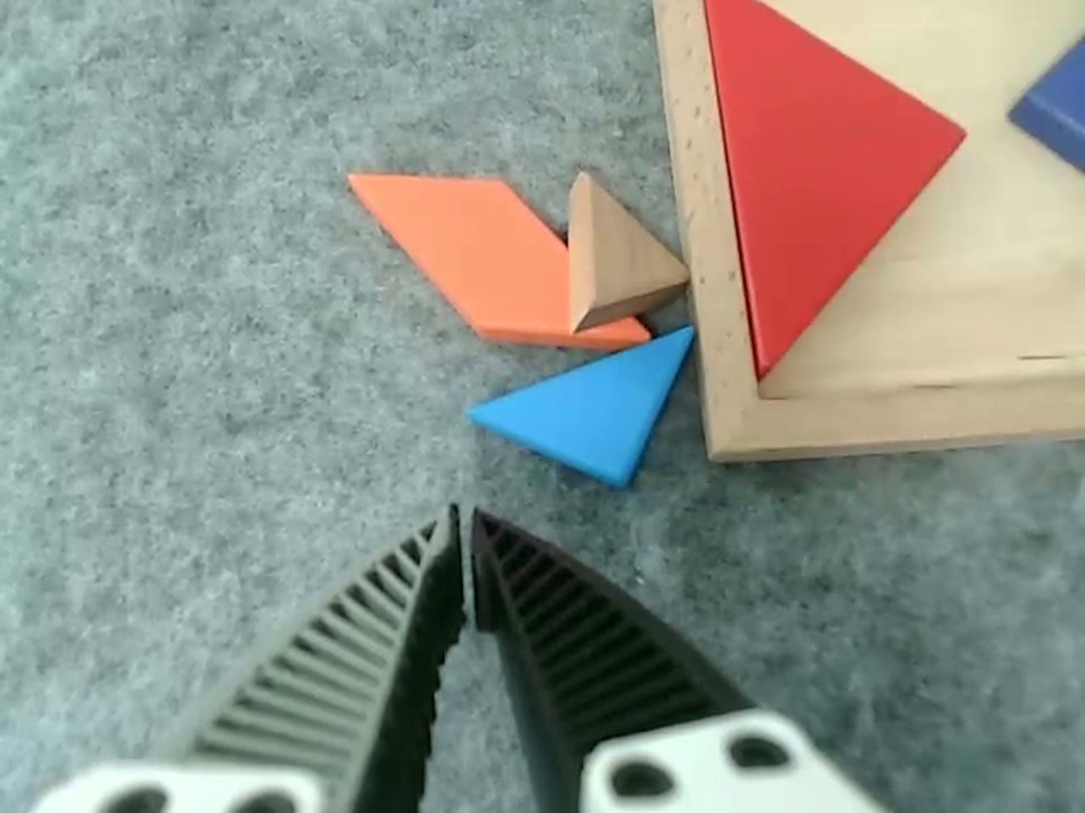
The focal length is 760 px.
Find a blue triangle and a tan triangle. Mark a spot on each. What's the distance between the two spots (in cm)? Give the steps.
Blue triangle: pixel (585, 409), depth ~ 14.8 cm
Tan triangle: pixel (611, 261), depth ~ 14.8 cm
Gap across the image ~ 2.9 cm
Depth gap = 14.8 - 14.8 = 0.0 cm
Distance = sqrt(gap across the image**2 + depth gap**2) = sqrt(2.9**2 + 0.0**2) = 2.9 cm
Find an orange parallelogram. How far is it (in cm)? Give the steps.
Pixel: (484, 258)
Edge pixels: (451, 304), (539, 217)
Apparent size = sqrt((539 - 451)**2 + (304 - 217)**2) = 124 px
Physical size ~ 2.6 cm
Distance = focal length * physical size / apparent size = 760 * 2.6 / 124 = 15.9 cm
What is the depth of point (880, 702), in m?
0.139
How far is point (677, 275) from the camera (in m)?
0.153
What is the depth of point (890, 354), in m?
0.152
